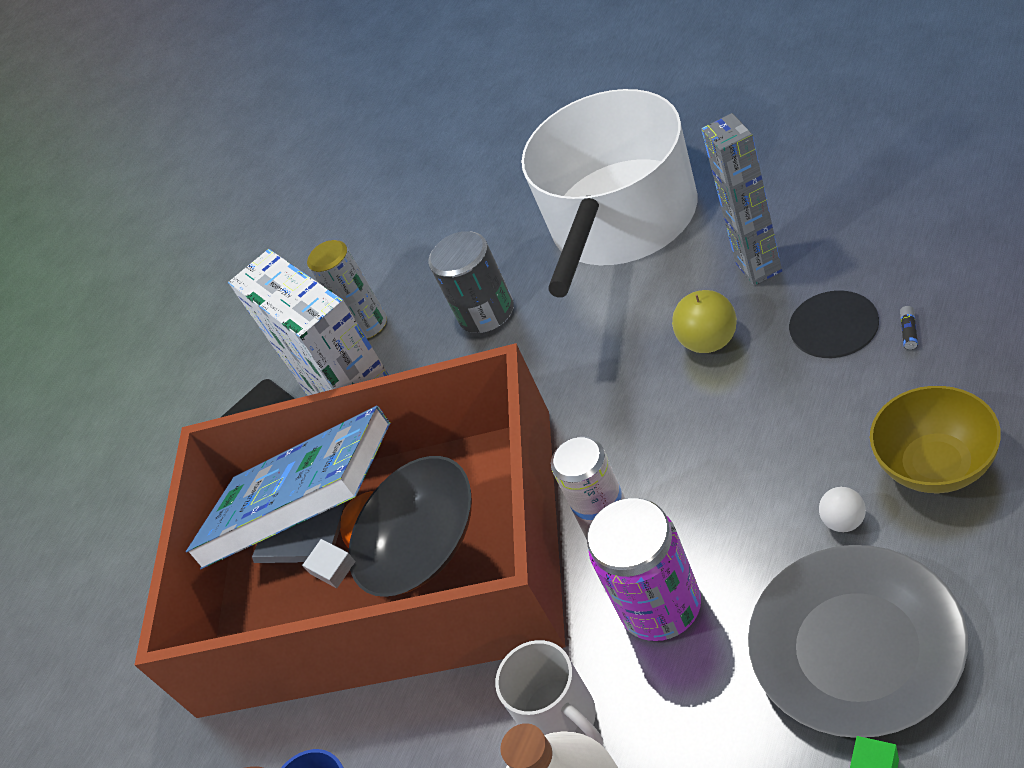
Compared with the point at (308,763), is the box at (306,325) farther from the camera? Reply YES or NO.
YES
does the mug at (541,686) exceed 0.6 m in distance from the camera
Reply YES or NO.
YES
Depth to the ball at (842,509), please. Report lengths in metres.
around 1.11 m
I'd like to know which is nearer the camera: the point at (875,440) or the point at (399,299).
the point at (875,440)
